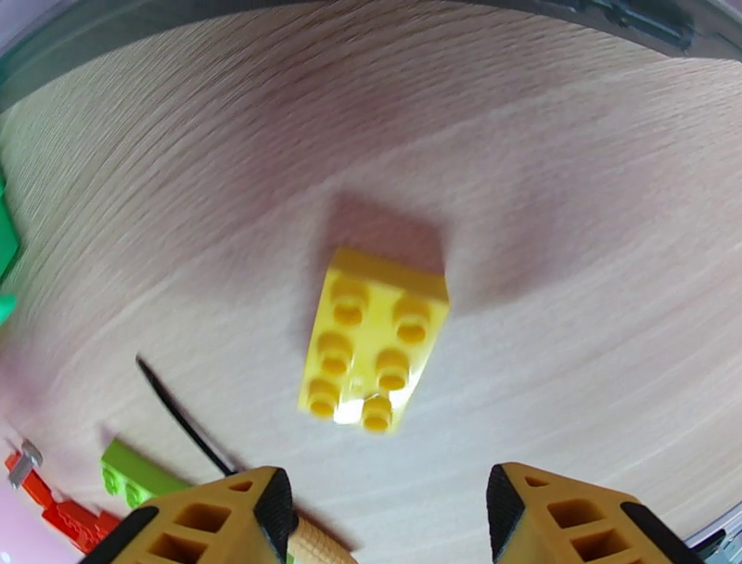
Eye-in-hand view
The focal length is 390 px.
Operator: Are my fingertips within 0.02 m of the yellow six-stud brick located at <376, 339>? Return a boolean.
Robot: False
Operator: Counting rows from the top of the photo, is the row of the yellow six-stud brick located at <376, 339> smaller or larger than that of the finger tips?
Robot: Smaller
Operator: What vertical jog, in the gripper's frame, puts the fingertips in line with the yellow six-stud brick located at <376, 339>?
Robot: Up 0.028 m
